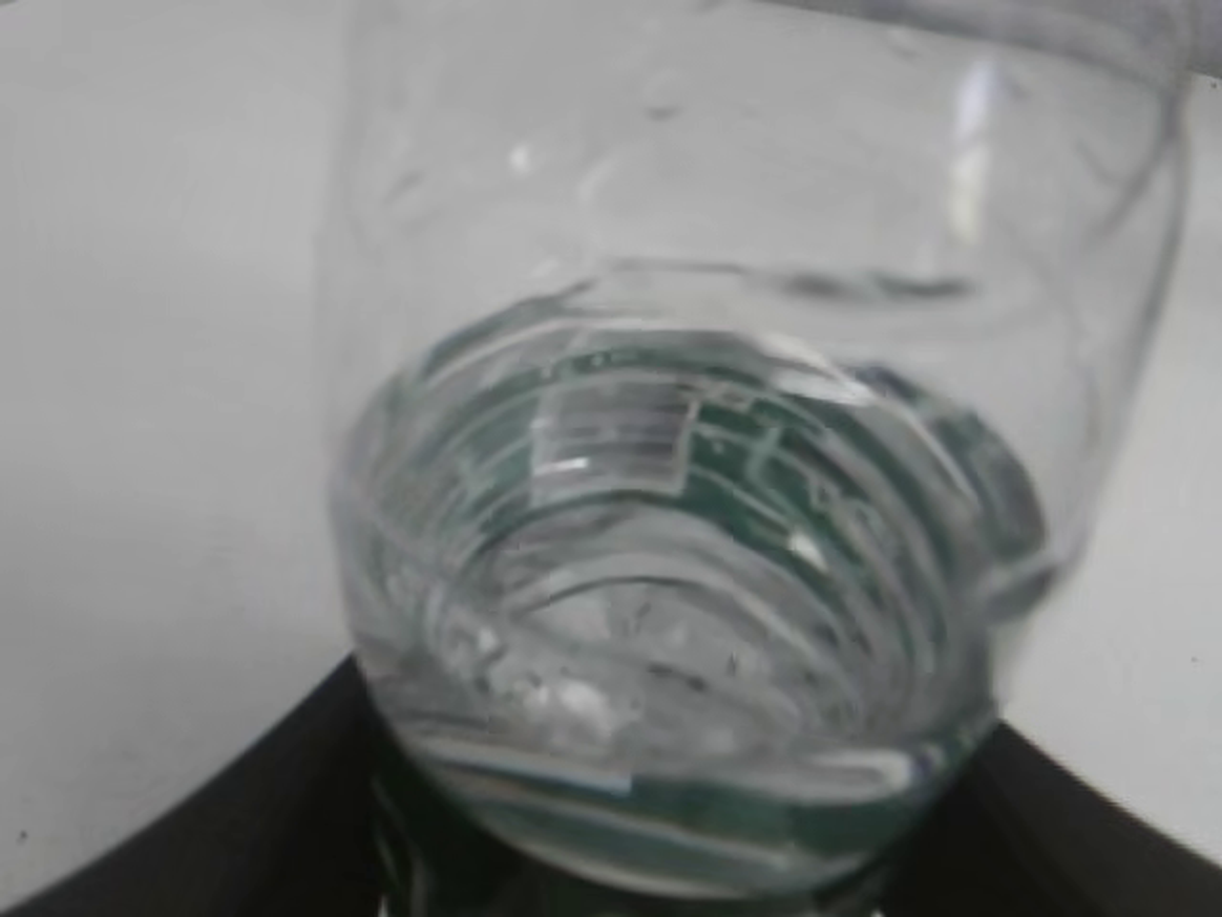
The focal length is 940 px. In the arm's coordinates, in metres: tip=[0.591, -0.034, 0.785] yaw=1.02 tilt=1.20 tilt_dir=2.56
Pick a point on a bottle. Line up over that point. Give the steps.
Bottle: at (726, 514)
Going straight down, the gripper lands at: (606, 846)
Offset right in the picture: about 0.023 m
Offset up in the picture: about 0.064 m
Picture right, in the arm's axes = (cos(yaw), sin(yaw)) = (cos(1.02), sin(1.02)) = (0.523, 0.852)
Picture up, in the arm's axes = (-sin(yaw), cos(yaw)) = (-0.852, 0.523)
Move = offset right * picture right + offset up * picture up = 0.023 * (0.523, 0.852) + 0.064 * (-0.852, 0.523) = (-0.042, 0.053) m
Goal = tip + move = (0.591, -0.034) + (-0.042, 0.053) = (0.549, 0.019) m
Distance to move = sqrt((-0.042)^2 + 0.053^2) = 0.068 m
Lined up before the move (within 0.02 m)? 0.068 >= 0.02, so no
